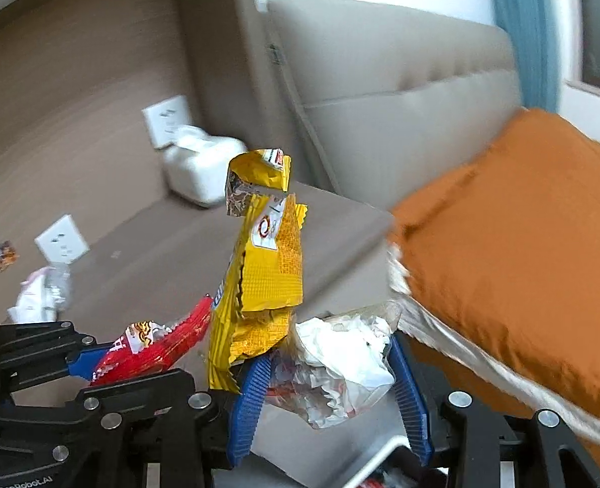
> Is the spot at pixel (418, 190) less than 2000mm away from where the picture was taken? Reply YES or NO.
YES
> what depth is the spot at pixel (204, 274) at
365mm
> How far would I have to move to get from the spot at pixel (174, 346) to the spot at pixel (418, 190) in a straight line?
778mm
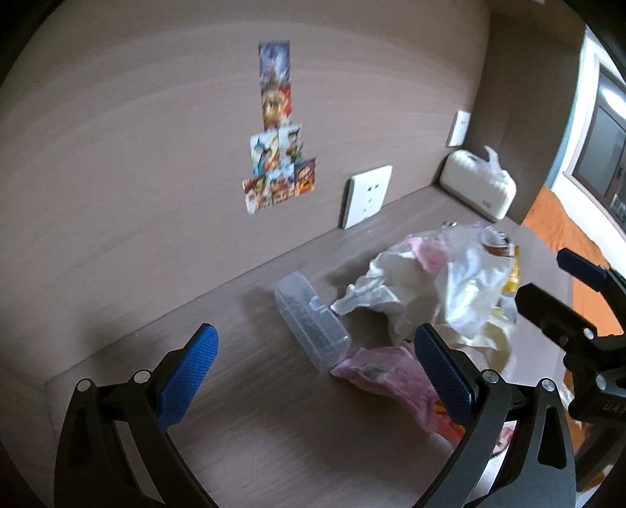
> Is the spot at pixel (273, 456) less than 68mm away from where the picture was taken? Reply YES or NO.
NO
> what depth is the spot at pixel (333, 159) at
255mm
> How far would I have to move to get from the spot at pixel (320, 353) to the spot at pixel (273, 456) in a straight line?
104mm
